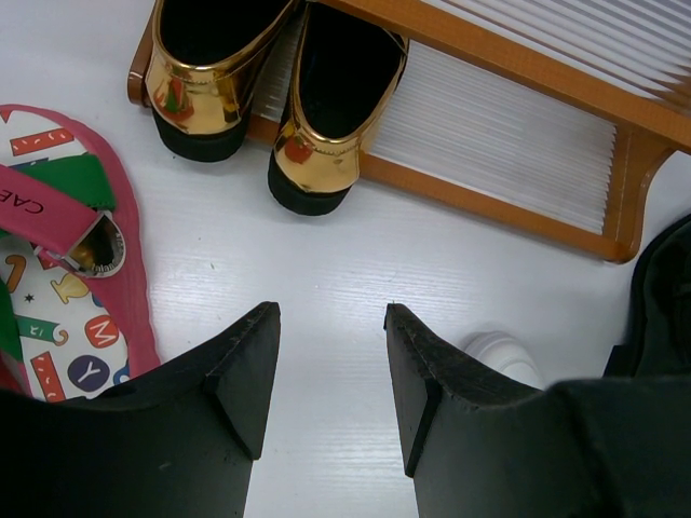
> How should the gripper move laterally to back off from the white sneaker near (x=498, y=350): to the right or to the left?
left
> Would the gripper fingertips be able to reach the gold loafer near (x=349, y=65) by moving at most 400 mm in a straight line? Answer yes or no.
yes
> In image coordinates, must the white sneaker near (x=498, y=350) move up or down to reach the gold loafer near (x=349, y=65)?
up
